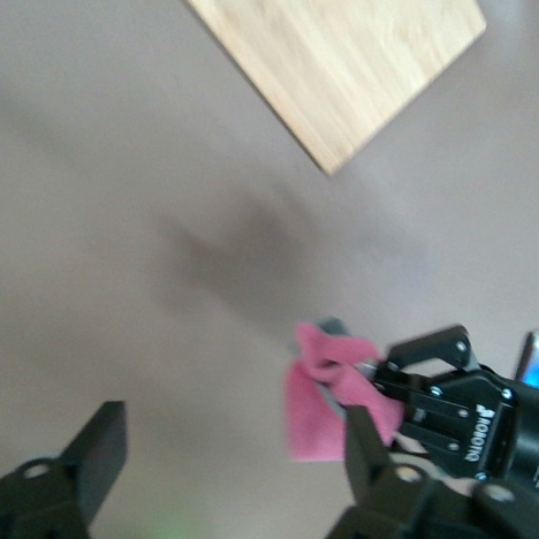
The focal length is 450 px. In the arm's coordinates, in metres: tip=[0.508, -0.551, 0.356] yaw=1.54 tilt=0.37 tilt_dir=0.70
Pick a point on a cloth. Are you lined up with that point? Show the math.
Cloth: pixel (311, 426)
Going straight down, the gripper lands at: (172, 214)
Gap right in the picture: about 0.058 m
Gap up in the picture: about -0.070 m
Picture right, in the arm's axes = (cos(yaw), sin(yaw)) = (cos(1.54), sin(1.54)) = (0.031, 1.000)
Picture up, in the arm's axes = (-sin(yaw), cos(yaw)) = (-1.000, 0.031)
Move = gap right * picture right + gap up * picture up = 0.058 * (0.031, 1.000) + (-0.070) * (-1.000, 0.031) = (0.072, 0.056) m
Target = tip + move = (0.508, -0.551) + (0.072, 0.056) = (0.580, -0.495) m
Length of the move = sqrt(0.072^2 + 0.056^2) = 0.091 m
Lined up (within 0.02 m)? 0.091 >= 0.02, so no
